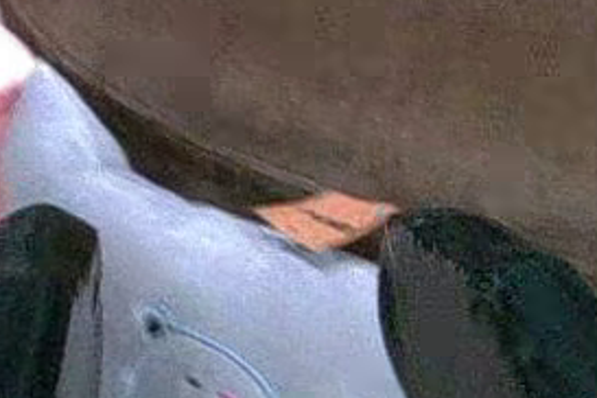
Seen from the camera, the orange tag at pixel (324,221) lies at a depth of 14.5 inches.
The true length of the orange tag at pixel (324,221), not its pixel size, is 1.9 inches.
